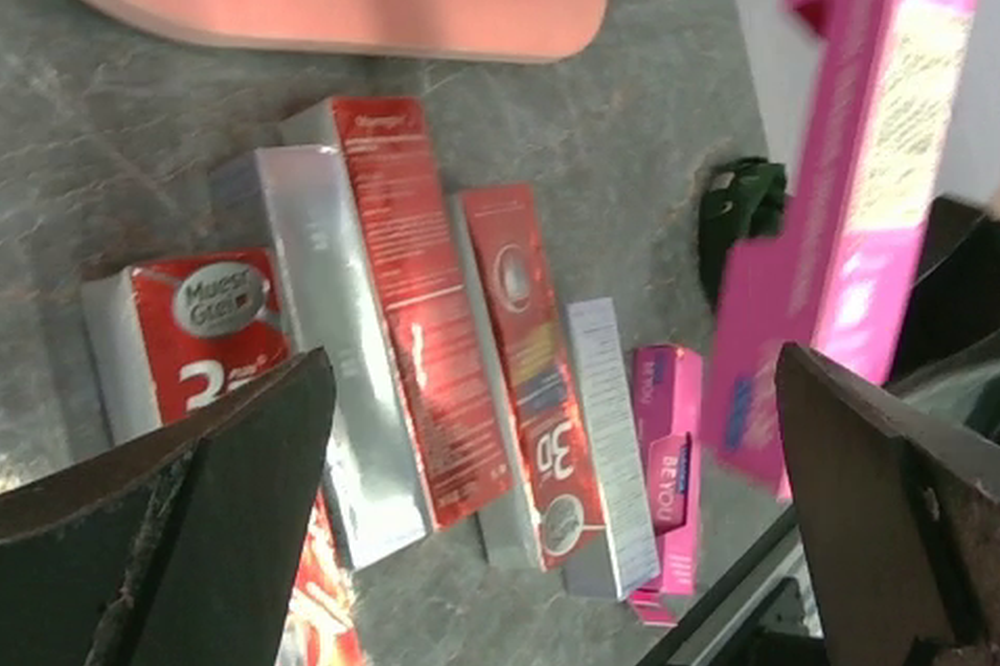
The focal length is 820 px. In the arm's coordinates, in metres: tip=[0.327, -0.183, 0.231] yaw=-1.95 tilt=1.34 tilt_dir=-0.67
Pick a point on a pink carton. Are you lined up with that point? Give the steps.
Pink carton: pixel (668, 373)
Going straight down, the gripper lands at: (70, 450)
Gap right in the picture: about 0.353 m
Gap up in the picture: about 0.076 m
Picture right, in the arm's axes = (cos(yaw), sin(yaw)) = (cos(-1.95), sin(-1.95)) = (-0.370, -0.929)
Picture up, in the arm's axes = (-sin(yaw), cos(yaw)) = (0.929, -0.370)
Move = gap right * picture right + gap up * picture up = 0.353 * (-0.370, -0.929) + 0.076 * (0.929, -0.370) = (-0.060, -0.356) m
Target = tip + move = (0.327, -0.183) + (-0.060, -0.356) = (0.267, -0.539) m
Distance to move = sqrt((-0.060)^2 + (-0.356)^2) = 0.361 m
Lined up (within 0.02 m)? 0.361 >= 0.02, so no
